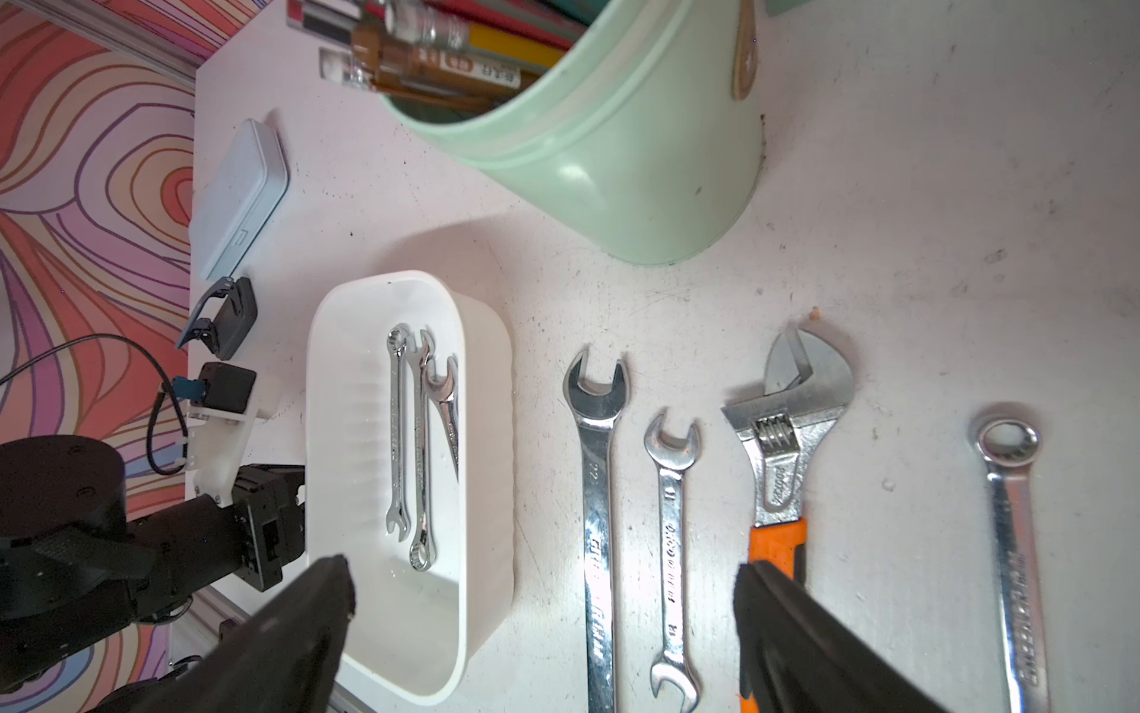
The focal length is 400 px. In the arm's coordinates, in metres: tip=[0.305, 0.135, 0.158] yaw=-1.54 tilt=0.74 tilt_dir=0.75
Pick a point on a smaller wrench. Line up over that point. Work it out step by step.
Smaller wrench: at (398, 337)
Spot straight below the gripper: (689, 472)
Offset right in the image ≈ -0.246 m
Offset up in the image ≈ 0.082 m
Image right, in the arm's axes = (cos(yaw), sin(yaw)) = (cos(-1.54), sin(-1.54)) = (0.031, -1.000)
Image up, in the arm's axes = (-sin(yaw), cos(yaw)) = (1.000, 0.031)
Move = offset right · image right + offset up · image up = -0.246 · (0.031, -1.000) + 0.082 · (1.000, 0.031) = (0.074, 0.249) m
Goal = tip + move = (0.305, 0.135) + (0.074, 0.249) = (0.379, 0.384) m
Length of the move = √(0.074² + 0.249²) = 0.260 m
Lined up before the move (within 0.02 m)? 0.260 ≥ 0.02, so no
